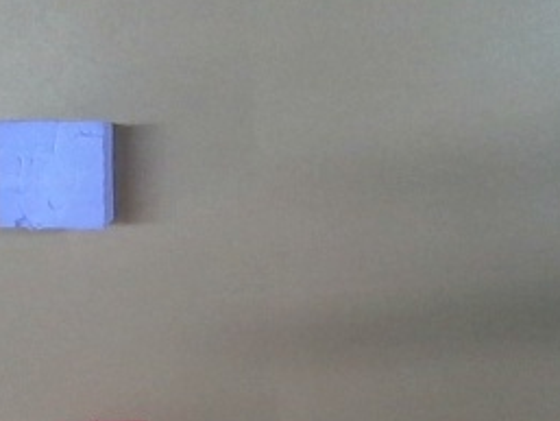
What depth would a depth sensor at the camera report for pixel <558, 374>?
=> It's about 56 cm away.
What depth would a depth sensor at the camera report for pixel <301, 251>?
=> It's 54 cm away.
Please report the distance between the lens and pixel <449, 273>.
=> Maybe 55 cm.
